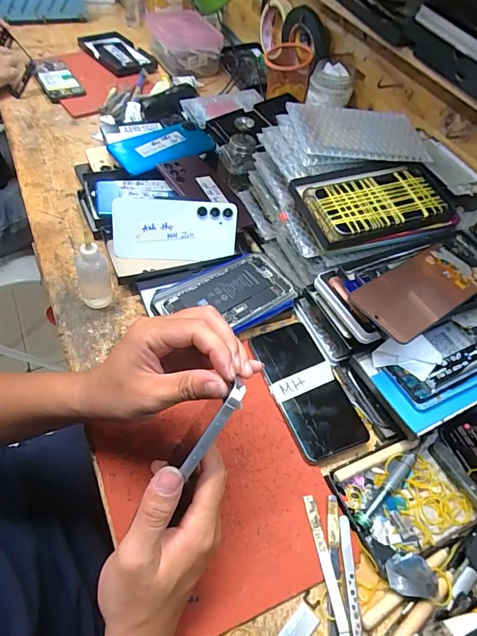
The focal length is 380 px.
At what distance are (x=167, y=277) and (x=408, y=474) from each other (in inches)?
13.89

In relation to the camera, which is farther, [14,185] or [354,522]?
[14,185]

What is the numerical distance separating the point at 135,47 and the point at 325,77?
0.470 m

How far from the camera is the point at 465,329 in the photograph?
457 mm

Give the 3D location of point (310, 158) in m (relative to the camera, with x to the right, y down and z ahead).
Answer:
(0.080, -0.177, 0.450)

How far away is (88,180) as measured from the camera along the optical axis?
558 millimetres

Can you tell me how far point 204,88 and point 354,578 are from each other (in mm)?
883

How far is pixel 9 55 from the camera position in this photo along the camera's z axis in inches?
27.32

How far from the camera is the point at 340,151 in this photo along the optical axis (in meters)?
0.455

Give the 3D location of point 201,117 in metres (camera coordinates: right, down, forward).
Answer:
(-0.071, -0.366, 0.732)

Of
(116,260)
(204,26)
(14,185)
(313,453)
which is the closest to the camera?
(313,453)

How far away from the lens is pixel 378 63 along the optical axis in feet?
2.132

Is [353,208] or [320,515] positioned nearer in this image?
[320,515]

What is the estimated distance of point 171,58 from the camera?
2.718ft

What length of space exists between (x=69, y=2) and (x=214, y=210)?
0.741 m

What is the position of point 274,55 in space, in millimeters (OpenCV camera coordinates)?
(68, -514, 801)

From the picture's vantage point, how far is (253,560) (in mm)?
327

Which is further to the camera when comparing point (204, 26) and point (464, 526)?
point (204, 26)

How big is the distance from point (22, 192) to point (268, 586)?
602mm

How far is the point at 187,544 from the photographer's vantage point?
25.5 centimetres

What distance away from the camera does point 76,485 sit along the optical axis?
0.508 m

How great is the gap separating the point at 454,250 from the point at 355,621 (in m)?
0.401

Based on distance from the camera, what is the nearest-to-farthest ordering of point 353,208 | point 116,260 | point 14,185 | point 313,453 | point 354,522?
point 354,522
point 313,453
point 353,208
point 116,260
point 14,185
